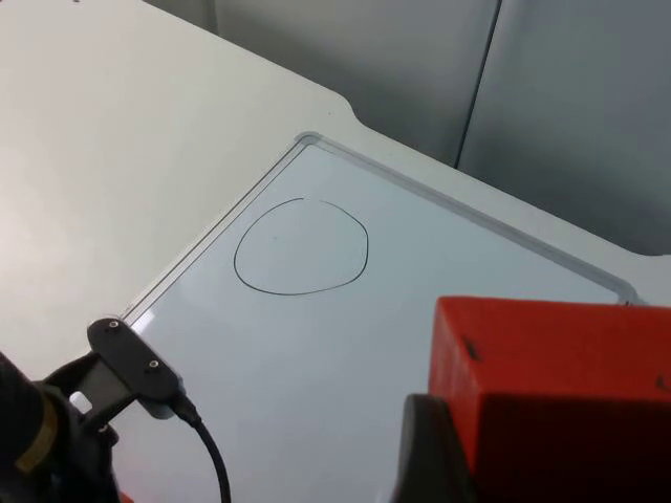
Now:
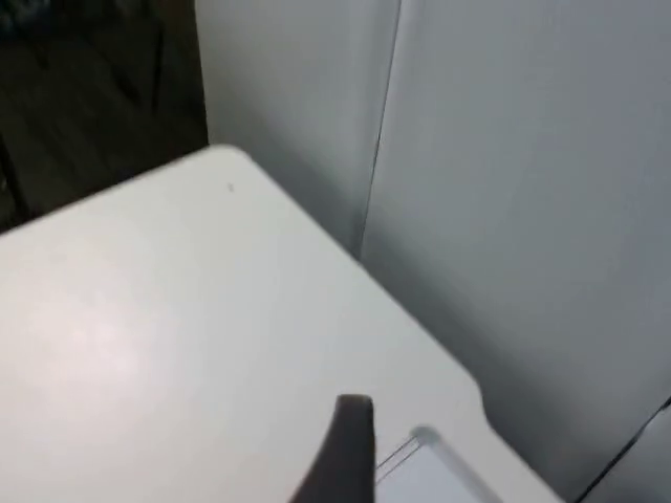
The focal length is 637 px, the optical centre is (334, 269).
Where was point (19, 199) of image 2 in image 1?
out of view
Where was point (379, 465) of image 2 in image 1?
[274, 169]
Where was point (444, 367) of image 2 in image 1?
[313, 88]
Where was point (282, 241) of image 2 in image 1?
[137, 22]
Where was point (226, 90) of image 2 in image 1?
out of view
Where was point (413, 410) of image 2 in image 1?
[294, 125]
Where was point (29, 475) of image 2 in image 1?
out of view
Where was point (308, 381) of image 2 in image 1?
[195, 124]
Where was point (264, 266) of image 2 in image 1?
[126, 45]
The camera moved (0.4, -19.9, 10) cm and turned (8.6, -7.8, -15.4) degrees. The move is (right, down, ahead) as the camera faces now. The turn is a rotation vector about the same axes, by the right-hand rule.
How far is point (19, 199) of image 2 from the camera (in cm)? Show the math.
Match in image 1: out of view, so can't triangulate
Depth by eye ≈ 132.9 cm
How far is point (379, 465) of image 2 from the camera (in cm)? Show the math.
Match in image 1: (274, 169)
Lens distortion: small
With the camera's turn undone = (274, 169) rotated by (-8.6, 7.8, 15.4) degrees = (376, 264)
Disparity in y = 264 − 465 = -201 px
Pixels from centre = 264 − 269 = -5 px
Depth = (focal length × move down − pixels from centre × move ahead) ÷ disparity = (637 × (-19.9) − (-5) × 10) ÷ (-201) = (-12676.3 − (-50)) ÷ (-201) = -12626.3 ÷ (-201) = 62.8 cm
